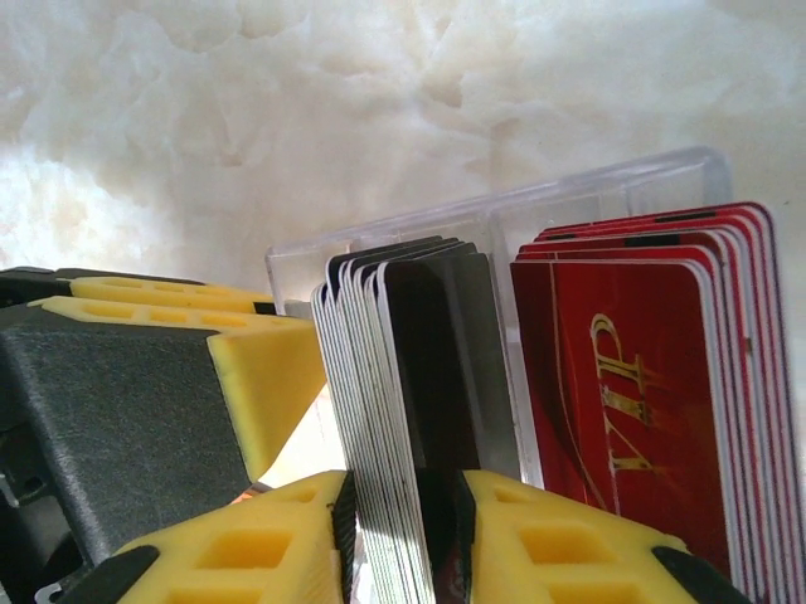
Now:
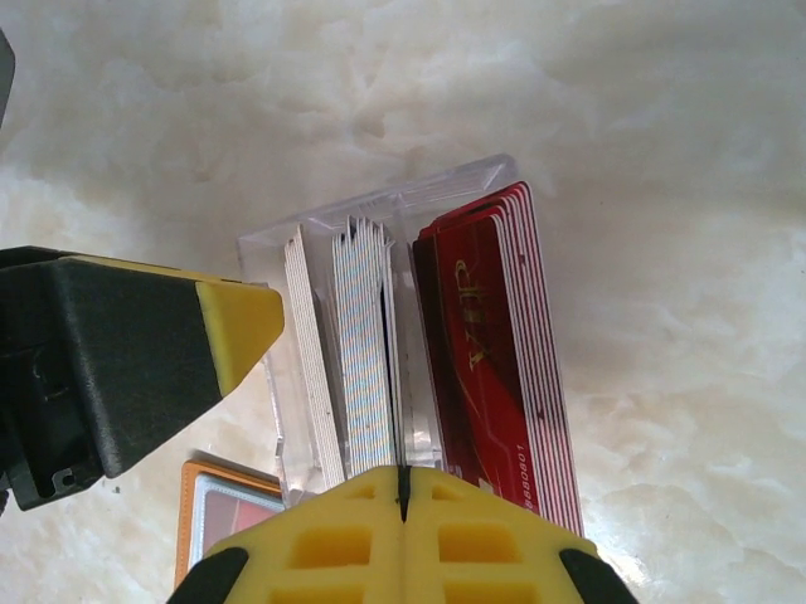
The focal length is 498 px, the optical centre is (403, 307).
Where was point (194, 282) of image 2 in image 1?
[205, 337]
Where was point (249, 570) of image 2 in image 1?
on the gripper
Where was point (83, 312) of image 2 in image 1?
[49, 397]
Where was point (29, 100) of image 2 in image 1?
[40, 68]
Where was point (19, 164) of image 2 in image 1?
[38, 144]
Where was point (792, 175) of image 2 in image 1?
out of view
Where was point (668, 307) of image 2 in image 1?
out of view
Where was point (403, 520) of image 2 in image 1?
on the gripper
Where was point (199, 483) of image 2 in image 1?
hidden
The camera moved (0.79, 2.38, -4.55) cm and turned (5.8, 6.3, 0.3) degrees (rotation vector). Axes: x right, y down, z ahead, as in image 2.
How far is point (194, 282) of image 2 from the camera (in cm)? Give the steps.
Match in image 1: (205, 337)
Lens distortion: small
With the camera's turn undone = (205, 337) rotated by (-5.8, -6.3, -0.3) degrees = (136, 392)
Parallax in y = 392 − 282 = 110 px
Pixels from centre = 392 − 307 = 85 px
Depth = (focal length × move down − pixels from centre × move ahead) ÷ parallax = (498 × 2.38 − 85 × (-4.55)) ÷ 110 = (1185.24 − (-386.75)) ÷ 110 = 1571.99 ÷ 110 = 14.3 cm
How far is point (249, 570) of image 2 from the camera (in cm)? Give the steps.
Match in image 1: it moves with the camera, so can't triangulate
Depth by eye ≈ 5.9 cm
